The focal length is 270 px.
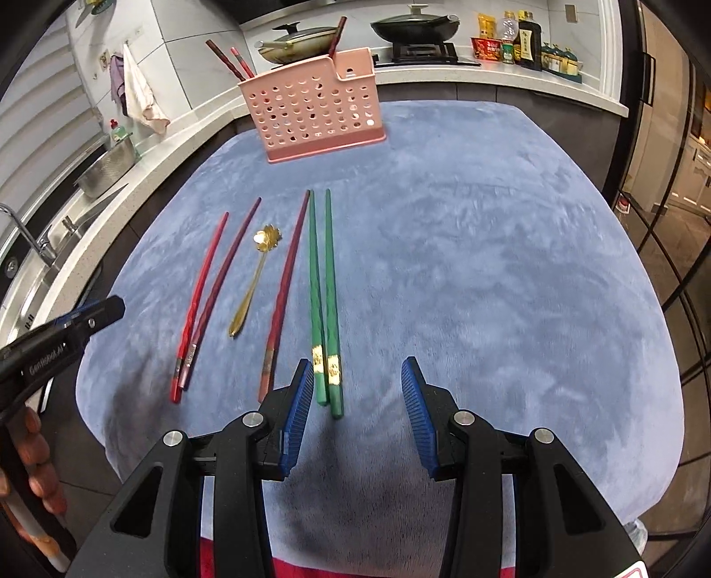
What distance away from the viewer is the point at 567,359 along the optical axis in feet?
0.458

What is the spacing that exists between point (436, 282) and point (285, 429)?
0.503 ft

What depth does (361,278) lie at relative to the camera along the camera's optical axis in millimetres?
212

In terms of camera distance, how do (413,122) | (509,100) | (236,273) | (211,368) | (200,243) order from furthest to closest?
(509,100), (413,122), (200,243), (236,273), (211,368)

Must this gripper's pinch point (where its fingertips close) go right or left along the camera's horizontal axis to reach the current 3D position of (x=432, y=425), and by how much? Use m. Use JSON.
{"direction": "right", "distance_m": 0.022}

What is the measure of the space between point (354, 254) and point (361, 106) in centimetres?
23.8

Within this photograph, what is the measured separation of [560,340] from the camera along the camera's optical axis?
0.487ft

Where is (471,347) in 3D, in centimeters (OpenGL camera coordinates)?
(7.2, -3.1, -16.2)

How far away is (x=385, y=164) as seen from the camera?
308 millimetres

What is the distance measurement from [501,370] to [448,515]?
9.2 cm

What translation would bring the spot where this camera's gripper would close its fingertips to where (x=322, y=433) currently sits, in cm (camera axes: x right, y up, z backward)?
(-2.2, -4.4, -2.1)

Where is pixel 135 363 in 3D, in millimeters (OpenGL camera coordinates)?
(-230, -67, -211)

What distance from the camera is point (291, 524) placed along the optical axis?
117 mm

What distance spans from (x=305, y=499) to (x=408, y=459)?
0.212ft

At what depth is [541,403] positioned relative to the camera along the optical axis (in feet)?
0.428

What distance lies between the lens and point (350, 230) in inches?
9.78

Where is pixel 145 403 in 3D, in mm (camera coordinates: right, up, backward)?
(-193, -95, -183)

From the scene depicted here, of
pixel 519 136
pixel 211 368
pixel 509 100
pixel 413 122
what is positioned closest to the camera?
pixel 211 368

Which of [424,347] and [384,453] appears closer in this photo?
[384,453]

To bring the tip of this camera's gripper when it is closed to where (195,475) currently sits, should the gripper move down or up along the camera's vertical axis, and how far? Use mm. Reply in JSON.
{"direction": "down", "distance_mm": 17}

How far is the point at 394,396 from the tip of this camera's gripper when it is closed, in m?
0.040

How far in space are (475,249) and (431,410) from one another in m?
0.162

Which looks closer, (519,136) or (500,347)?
(500,347)

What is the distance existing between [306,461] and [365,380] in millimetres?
62

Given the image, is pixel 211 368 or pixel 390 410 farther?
pixel 211 368

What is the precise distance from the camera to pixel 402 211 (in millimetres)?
249

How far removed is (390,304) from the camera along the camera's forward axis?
19.4 cm
